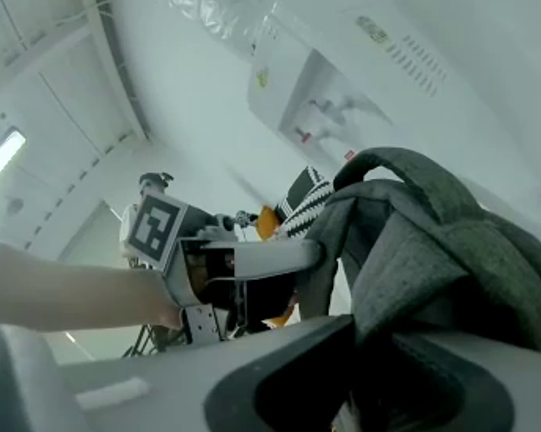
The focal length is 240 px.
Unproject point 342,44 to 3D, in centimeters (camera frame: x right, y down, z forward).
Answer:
(9.0, -26.1, 30.1)

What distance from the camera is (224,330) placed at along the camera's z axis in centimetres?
23.3

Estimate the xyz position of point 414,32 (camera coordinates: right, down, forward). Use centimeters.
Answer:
(27.2, -40.0, 35.8)

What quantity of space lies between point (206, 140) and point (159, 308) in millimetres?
1864

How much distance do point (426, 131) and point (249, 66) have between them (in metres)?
0.870

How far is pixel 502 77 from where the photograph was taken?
299mm

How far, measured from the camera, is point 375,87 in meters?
0.302

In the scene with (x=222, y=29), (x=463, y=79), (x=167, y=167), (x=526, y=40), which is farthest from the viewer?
(x=167, y=167)

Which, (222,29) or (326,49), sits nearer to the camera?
(326,49)

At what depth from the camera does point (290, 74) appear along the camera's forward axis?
0.378 m

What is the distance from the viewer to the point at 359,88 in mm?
319

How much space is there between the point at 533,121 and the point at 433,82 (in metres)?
0.298

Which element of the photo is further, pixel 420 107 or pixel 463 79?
pixel 463 79

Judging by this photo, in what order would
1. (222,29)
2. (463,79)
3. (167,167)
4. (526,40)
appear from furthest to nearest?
(167,167) > (222,29) > (463,79) > (526,40)

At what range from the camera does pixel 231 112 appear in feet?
4.361

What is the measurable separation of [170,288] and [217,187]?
2618 millimetres

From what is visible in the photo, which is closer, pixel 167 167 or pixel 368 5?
pixel 368 5

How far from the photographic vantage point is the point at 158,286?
0.801 feet

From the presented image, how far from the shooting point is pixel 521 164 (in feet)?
1.165

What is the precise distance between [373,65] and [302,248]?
310mm

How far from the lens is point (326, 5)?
306 mm

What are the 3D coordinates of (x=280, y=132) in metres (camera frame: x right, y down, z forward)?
(0.017, -0.190, 0.541)

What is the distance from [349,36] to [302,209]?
0.655 meters
